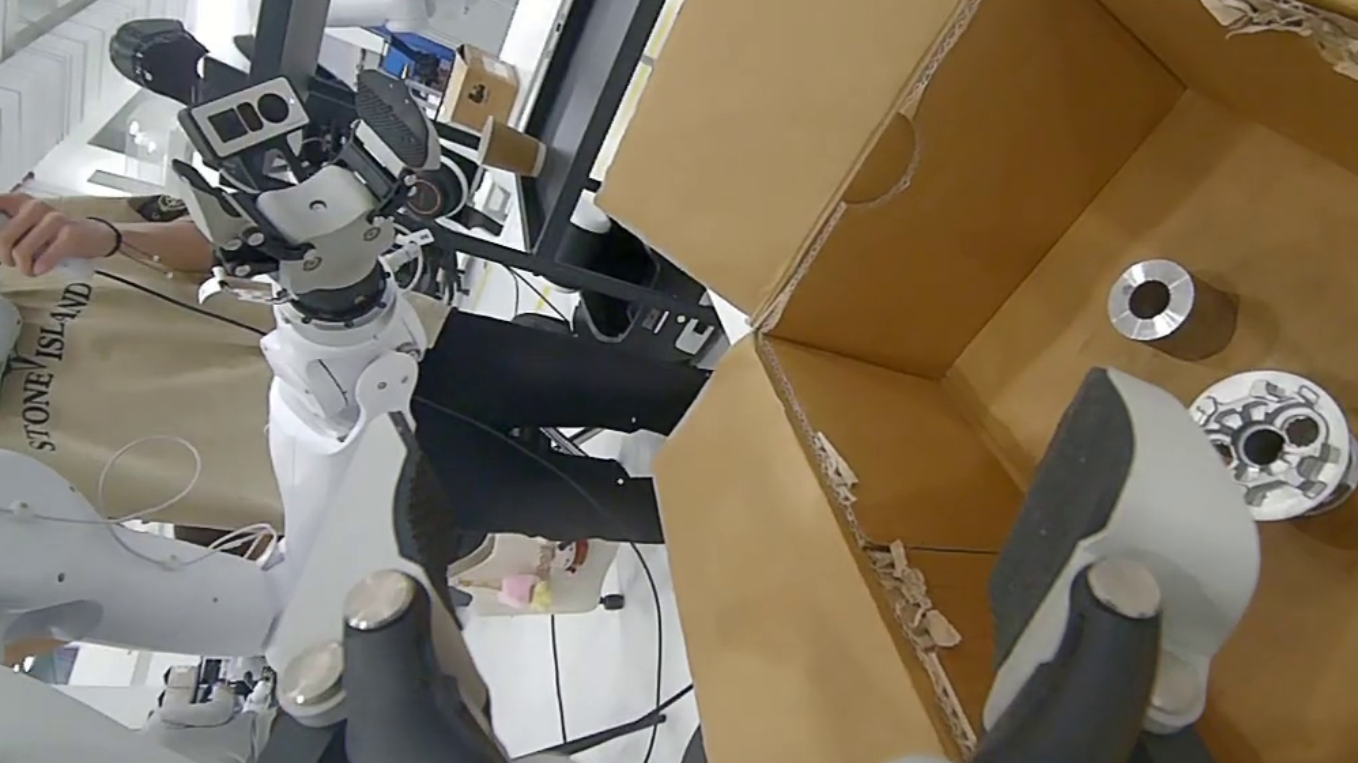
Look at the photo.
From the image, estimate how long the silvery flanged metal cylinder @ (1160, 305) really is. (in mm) Roughly 61 mm.
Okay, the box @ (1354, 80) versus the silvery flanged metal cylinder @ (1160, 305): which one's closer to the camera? Should be the box.
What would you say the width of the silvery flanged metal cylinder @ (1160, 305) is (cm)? 3.8 cm or so.
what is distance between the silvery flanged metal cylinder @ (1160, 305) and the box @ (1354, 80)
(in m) They're about 0.148 m apart.
